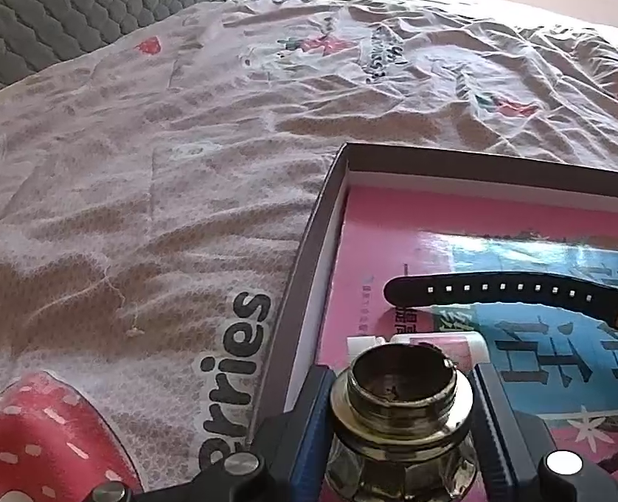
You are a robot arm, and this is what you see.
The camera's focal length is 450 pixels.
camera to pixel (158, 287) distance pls 20.7 centimeters
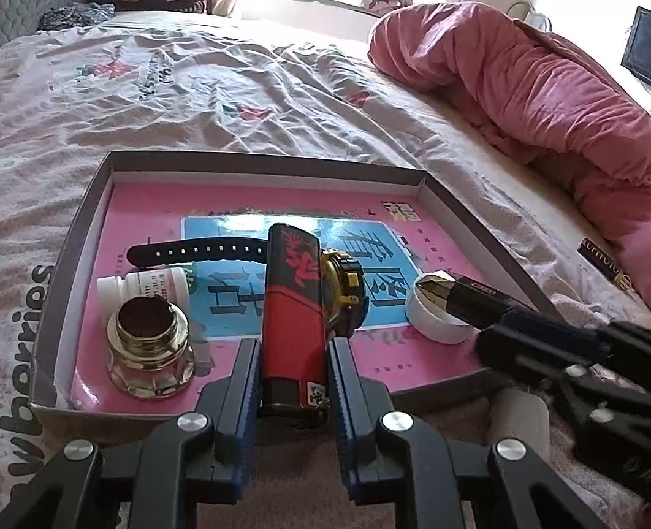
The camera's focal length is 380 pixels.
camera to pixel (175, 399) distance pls 15.4 centimeters
